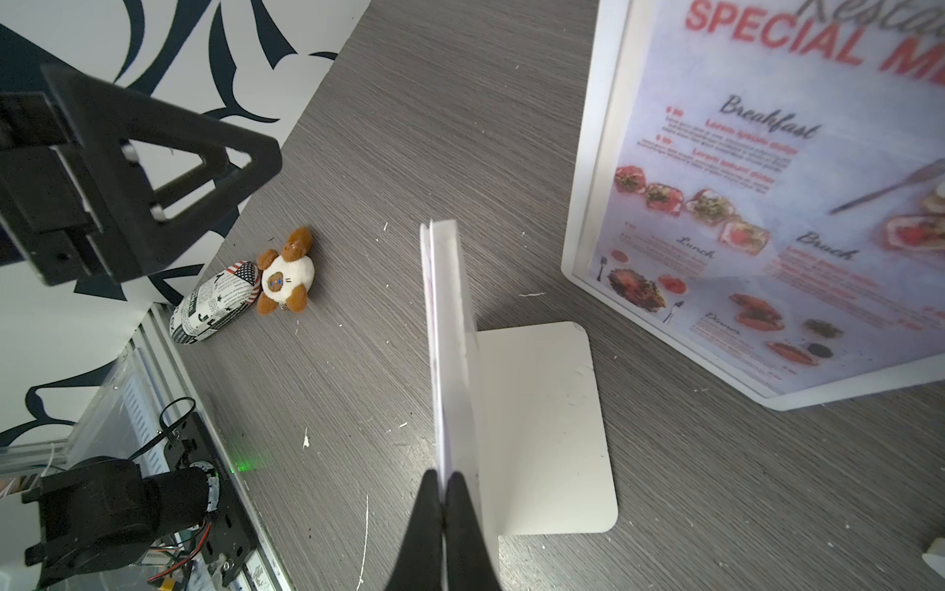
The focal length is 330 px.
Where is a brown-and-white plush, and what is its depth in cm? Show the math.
Location: (287, 267)
Edge pixels: (262, 271), (314, 270)
Apparent size = √((314 − 262)² + (271 − 270)²) = 52 px
Physical size ≈ 6.5 cm
Depth = focal length × physical size ÷ apparent size = 330 × 6.5 ÷ 52 = 41.2 cm
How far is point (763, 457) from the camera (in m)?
0.218
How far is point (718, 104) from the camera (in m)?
0.112
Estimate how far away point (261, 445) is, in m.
0.402
